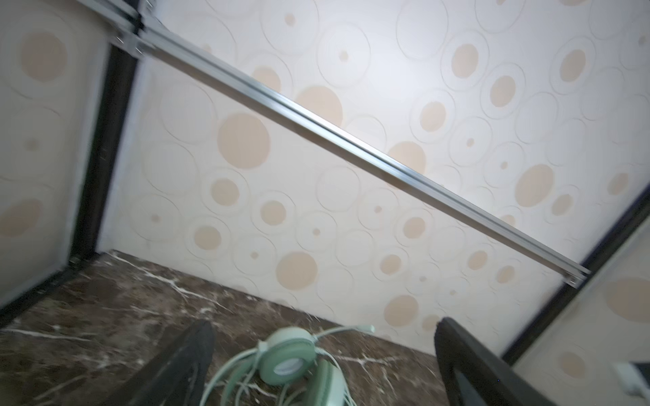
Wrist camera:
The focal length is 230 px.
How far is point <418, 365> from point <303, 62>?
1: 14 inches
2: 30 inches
2: 30 inches
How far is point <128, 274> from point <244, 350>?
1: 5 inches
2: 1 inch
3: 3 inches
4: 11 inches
4: 11 inches
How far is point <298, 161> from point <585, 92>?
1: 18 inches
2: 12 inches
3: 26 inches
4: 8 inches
3: 26 inches
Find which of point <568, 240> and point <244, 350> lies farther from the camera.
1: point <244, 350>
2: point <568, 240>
2: point <568, 240>
